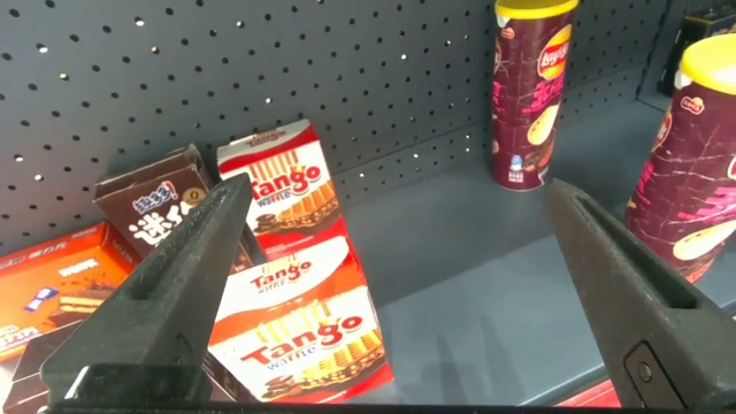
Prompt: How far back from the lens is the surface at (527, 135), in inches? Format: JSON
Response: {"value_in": 15.8}

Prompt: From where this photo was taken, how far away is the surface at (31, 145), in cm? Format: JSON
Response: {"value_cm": 32.3}

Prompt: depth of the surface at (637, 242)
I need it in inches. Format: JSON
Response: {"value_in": 3.6}

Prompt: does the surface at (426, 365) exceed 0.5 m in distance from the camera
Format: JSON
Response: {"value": false}

